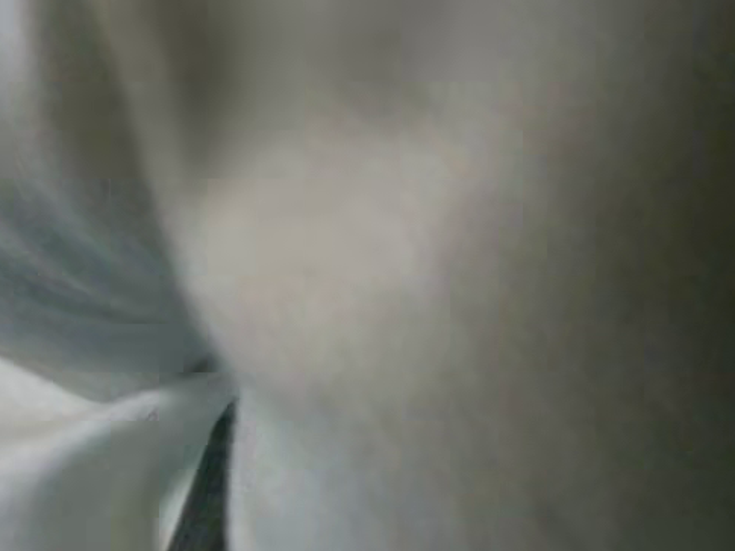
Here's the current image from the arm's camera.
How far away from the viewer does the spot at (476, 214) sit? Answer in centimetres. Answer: Maybe 8.8 cm.
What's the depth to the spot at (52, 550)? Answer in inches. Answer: The camera is 3.5 in from the spot at (52, 550).
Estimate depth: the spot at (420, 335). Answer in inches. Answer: That's 3.4 in.
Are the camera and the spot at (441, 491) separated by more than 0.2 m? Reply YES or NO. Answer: NO.
